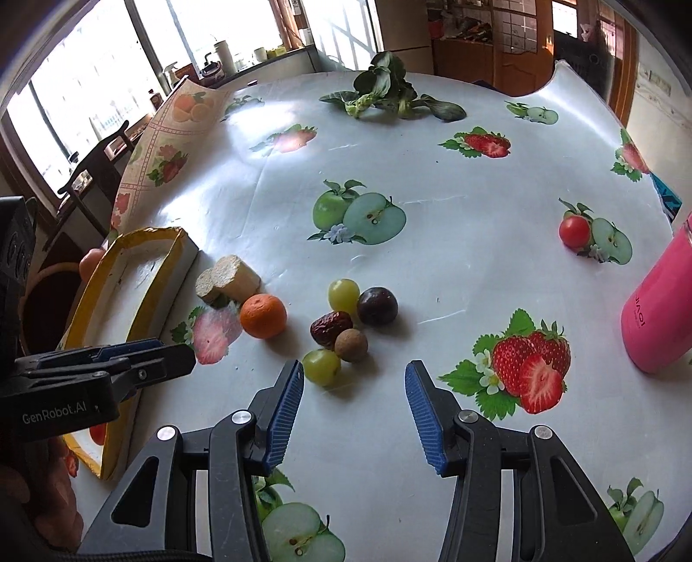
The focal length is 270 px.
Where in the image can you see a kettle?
[212,67]

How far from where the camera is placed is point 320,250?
0.235 metres

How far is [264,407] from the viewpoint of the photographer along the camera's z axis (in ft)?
0.273

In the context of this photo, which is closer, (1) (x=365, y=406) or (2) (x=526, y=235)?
(1) (x=365, y=406)

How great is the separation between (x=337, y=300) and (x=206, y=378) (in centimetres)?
13.0

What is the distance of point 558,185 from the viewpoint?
210 millimetres

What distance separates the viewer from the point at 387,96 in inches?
11.63

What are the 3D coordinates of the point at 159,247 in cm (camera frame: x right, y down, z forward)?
(-26.5, -6.8, 29.1)

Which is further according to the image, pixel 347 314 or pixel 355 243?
pixel 355 243

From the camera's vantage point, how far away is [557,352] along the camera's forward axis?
0.140 meters

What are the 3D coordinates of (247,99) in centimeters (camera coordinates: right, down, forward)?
(-20.4, -38.3, 37.8)

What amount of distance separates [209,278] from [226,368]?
9.1cm

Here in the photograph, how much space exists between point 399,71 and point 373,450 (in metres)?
0.445

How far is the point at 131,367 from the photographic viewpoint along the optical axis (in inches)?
3.48

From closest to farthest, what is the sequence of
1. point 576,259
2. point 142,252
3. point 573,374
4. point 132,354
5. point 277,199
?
point 132,354 → point 573,374 → point 576,259 → point 277,199 → point 142,252

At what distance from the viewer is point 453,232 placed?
0.213 metres

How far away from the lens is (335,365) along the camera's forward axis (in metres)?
0.161

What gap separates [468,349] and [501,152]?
0.245m
